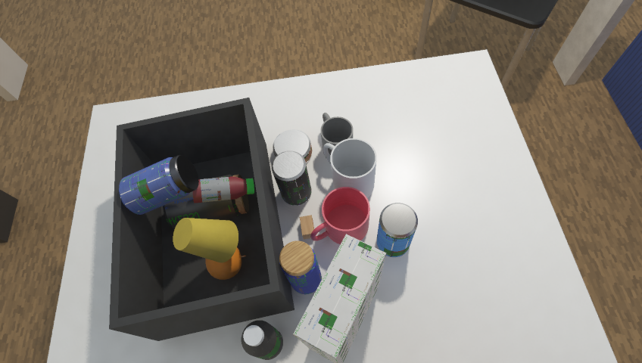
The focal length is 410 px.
Please compute the straight-line distance between the jar at 300,267 and the can at 396,229.
The jar at 300,267 and the can at 396,229 sit about 17.6 cm from each other.
How far into the scene is the jar at 300,267, counting from the camera?
Looking through the camera, the jar at 300,267 is about 64.8 cm away.
Please determine whether the mug at 344,215 is closer to the camera than the can at 396,229.
No
What's the range from the camera to pixel 158,214?
The distance from the camera to pixel 158,214 comes out to 85.7 cm.
Guess how far pixel 589,159 is from the lens.
Pixel 589,159 lies at roughly 162.1 cm from the camera.
Roughly how far is pixel 63,140 from the mug at 344,215 in the actual scene?
Between pixel 63,140 and the mug at 344,215, the distance is 162.5 cm.
Looking at this photo, is pixel 236,231 farther from the camera than pixel 253,39?
No
